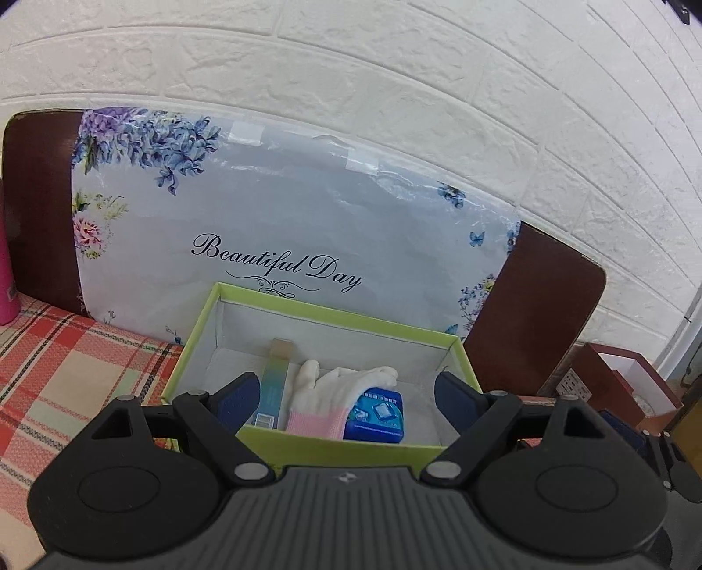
**distance camera the spot at (478, 223)
Answer in m.**
0.306 metres

**What is the depth value of the green box @ (333, 445) (m)?**
0.209 metres

**The slim teal carton @ (271, 395) closer than 0.7 metres to the lens? Reply YES or NO.**
YES

**Please determine whether the spot at (317, 152) is closer to the camera than the spot at (401, 251). Reply YES or NO.**
YES

**I want to know how far the spot at (293, 69) is from the camera. Answer in m.**
0.237 metres

**What is the Euclidean distance between the white glove @ (339, 390) and the spot at (317, 152) (m)?**
0.215 metres

**How much distance lies between the blue packet @ (376, 415) and the slim teal carton @ (271, 395), point to point (m)?**
0.103 metres

**How far apart, point to point, are the spot at (293, 69) and the green box @ (333, 445) (m)?**
0.309 metres

